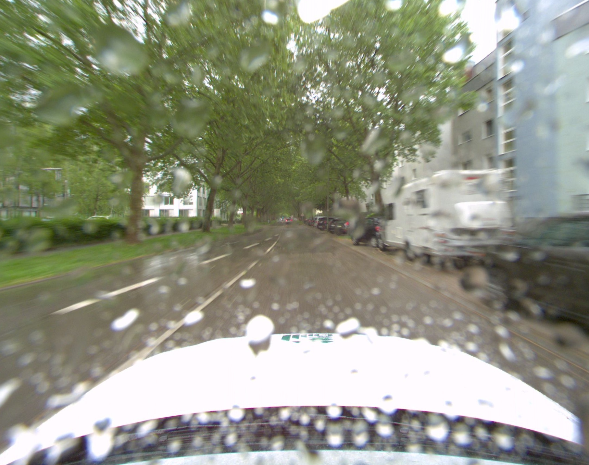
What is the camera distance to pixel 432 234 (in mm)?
8673

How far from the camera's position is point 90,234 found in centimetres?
2092

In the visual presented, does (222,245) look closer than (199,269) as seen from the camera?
No

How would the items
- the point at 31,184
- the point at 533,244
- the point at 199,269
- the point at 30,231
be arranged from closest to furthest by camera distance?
the point at 533,244 < the point at 199,269 < the point at 30,231 < the point at 31,184

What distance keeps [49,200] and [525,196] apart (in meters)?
48.0

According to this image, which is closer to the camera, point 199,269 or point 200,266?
point 199,269

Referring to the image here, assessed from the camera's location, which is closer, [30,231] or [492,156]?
[30,231]

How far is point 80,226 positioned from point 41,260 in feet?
30.4

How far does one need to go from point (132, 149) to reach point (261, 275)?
43.1ft

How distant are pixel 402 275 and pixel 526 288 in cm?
405

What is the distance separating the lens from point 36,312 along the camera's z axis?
592 cm

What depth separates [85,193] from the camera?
44.9 m

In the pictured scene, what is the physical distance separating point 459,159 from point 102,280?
3076cm

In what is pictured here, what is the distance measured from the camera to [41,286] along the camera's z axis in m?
9.72

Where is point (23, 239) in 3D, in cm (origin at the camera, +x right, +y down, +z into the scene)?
(-1340, 33, 1605)

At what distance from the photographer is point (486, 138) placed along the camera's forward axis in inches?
998

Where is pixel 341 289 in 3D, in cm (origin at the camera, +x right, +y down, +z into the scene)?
(103, 121, 686)

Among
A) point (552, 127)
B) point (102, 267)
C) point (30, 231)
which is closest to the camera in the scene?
point (102, 267)

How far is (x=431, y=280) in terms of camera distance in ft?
24.6

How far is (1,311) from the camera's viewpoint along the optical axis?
6.06 m

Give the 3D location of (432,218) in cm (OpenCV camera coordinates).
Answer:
(385, -40, 863)

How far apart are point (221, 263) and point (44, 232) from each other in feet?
38.2

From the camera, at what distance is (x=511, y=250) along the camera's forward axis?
4.70 meters
